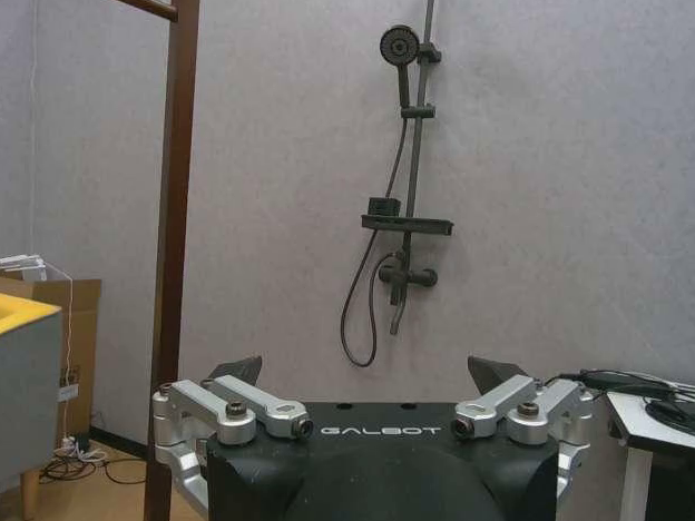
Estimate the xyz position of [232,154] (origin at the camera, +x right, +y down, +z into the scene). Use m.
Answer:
(-0.458, -0.423, 1.739)

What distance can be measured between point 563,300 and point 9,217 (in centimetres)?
246.0

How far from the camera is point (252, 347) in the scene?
169.5 centimetres

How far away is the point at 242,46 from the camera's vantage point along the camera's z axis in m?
1.72

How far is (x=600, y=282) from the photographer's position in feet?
4.10

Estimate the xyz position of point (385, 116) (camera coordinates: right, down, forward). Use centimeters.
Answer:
(13.1, -49.2, 149.6)

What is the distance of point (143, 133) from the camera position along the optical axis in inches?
75.67

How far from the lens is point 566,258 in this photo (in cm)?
128.4

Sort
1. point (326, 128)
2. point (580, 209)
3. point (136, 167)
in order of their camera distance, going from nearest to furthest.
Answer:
1. point (580, 209)
2. point (326, 128)
3. point (136, 167)

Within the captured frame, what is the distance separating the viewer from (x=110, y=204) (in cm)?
199.8

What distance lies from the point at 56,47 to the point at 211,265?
1431 mm

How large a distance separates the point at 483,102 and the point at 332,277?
76.2 centimetres

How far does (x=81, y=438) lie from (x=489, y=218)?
6.581ft

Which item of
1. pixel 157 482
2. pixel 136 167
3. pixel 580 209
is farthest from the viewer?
pixel 136 167

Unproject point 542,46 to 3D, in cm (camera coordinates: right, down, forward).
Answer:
(58.6, -64.3, 131.0)

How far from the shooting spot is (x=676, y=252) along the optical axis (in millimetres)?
1182

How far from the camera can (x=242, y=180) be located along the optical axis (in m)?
1.72

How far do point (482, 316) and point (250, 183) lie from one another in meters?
0.99

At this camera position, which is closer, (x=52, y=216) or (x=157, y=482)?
(x=157, y=482)

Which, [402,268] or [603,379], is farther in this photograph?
[402,268]

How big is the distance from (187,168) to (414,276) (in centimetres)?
84.1

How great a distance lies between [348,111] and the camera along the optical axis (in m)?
1.55
